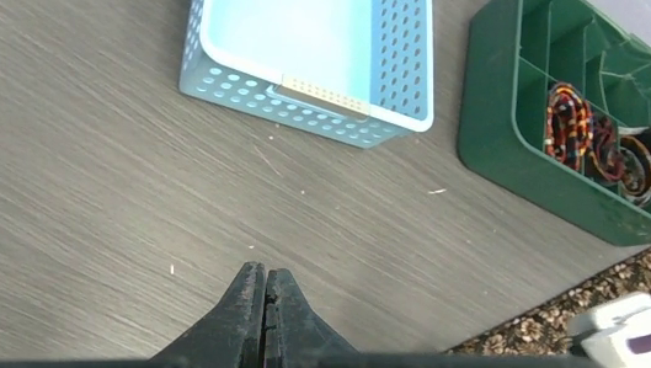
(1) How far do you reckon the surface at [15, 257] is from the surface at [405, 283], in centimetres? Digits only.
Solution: 33.0
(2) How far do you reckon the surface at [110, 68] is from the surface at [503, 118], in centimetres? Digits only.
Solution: 35.9
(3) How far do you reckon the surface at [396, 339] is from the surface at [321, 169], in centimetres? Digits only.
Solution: 16.7
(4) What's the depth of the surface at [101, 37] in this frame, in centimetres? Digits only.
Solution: 41.6
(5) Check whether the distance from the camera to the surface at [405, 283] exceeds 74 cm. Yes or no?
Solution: no
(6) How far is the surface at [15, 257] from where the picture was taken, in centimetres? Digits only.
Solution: 33.6
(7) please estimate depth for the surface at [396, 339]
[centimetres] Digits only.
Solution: 47.8
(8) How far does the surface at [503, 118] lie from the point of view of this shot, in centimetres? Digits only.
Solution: 52.7
